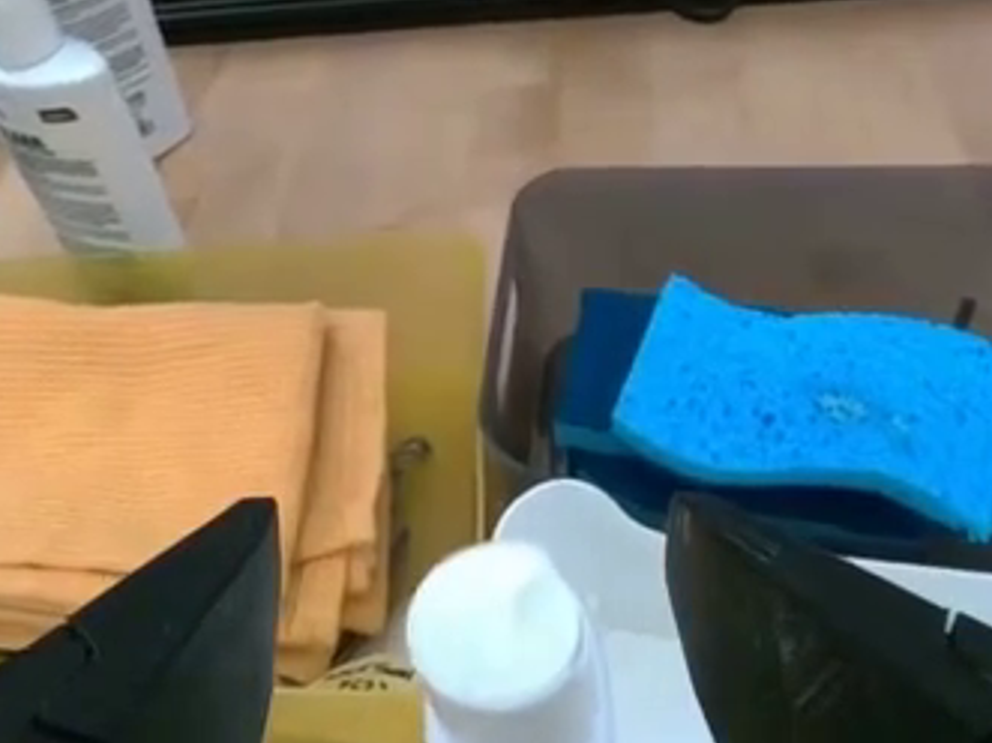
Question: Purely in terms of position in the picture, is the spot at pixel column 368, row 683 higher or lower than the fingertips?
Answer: lower

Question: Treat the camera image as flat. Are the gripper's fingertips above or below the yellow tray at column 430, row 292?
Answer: below

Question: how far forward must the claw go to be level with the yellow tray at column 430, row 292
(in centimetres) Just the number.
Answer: 27.6

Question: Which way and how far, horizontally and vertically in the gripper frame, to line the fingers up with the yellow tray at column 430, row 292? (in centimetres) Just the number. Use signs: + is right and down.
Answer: [1.0, 5.2]

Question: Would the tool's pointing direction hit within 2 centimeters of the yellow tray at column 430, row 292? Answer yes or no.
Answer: no

